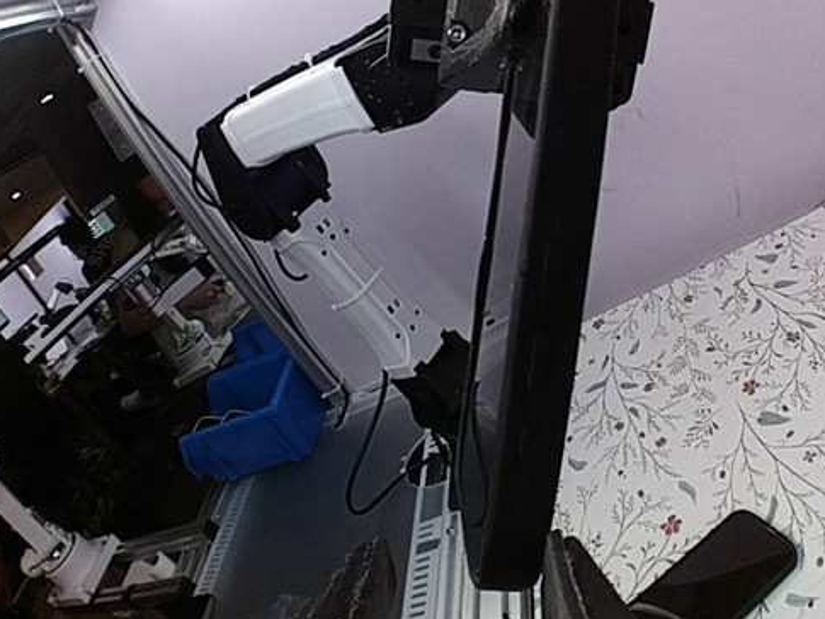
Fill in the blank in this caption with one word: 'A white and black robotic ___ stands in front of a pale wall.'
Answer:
Arm
To center the point seen at (546, 203) on the gripper's axis, what sideways and vertical motion is required, in cm? Just the number. Use signs: + is right and down.
Answer:
[1, -6]
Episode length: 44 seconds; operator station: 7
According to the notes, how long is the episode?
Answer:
The episode is 44 seconds long.
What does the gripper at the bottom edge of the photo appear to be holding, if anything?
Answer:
It appears to be holding a long, flat black object with rounded corners.
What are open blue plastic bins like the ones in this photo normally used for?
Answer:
Storing small items
